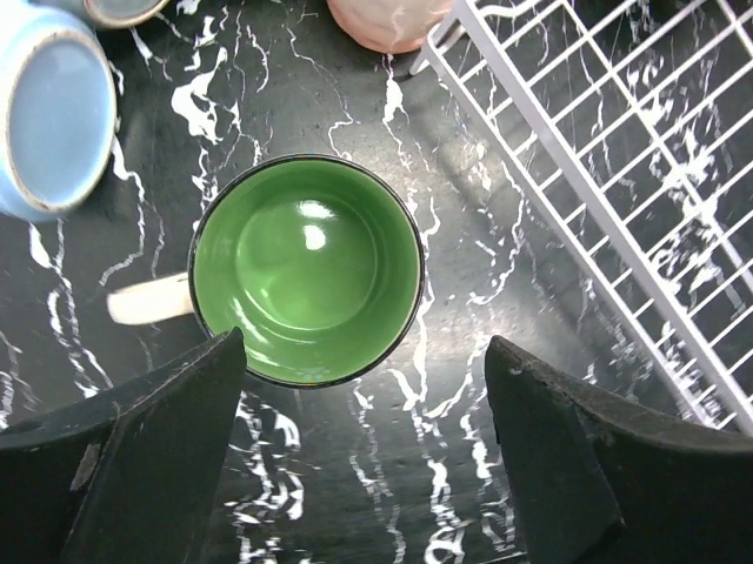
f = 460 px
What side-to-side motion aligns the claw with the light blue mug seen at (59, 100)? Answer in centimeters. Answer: 15.2 centimeters to the left, approximately.
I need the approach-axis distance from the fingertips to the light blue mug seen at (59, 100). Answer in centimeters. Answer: Roughly 13.2 centimeters.
